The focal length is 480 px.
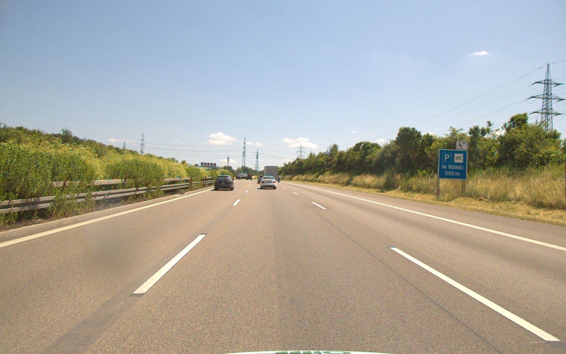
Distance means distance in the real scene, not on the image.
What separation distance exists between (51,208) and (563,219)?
58.9 ft

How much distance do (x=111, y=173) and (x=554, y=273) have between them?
688 inches

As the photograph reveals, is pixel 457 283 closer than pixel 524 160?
Yes

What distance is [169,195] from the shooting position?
30.4 metres

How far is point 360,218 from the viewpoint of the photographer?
17591mm

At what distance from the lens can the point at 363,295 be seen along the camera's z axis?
20.4ft

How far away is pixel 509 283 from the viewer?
710cm

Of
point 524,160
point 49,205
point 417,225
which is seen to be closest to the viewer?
point 49,205

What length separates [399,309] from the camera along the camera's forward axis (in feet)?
18.4

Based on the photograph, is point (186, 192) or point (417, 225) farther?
point (186, 192)

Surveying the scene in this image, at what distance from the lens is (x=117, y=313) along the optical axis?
17.2 ft

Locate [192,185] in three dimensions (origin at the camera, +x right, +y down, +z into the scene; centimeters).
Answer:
(-832, 97, 4187)

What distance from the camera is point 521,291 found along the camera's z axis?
21.6 feet

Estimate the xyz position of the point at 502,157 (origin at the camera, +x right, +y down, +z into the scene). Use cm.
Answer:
(1620, -122, 3592)

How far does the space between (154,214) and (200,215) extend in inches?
68.9

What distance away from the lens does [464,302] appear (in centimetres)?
586

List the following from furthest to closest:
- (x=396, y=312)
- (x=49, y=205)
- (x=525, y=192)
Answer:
(x=525, y=192) > (x=49, y=205) > (x=396, y=312)

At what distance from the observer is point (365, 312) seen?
535cm

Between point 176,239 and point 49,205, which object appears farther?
point 49,205

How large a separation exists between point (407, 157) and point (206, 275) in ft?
171

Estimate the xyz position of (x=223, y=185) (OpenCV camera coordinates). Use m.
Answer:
(-5.98, 1.05, 43.99)

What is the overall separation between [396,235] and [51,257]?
27.0 ft

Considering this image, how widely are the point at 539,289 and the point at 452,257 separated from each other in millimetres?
2585
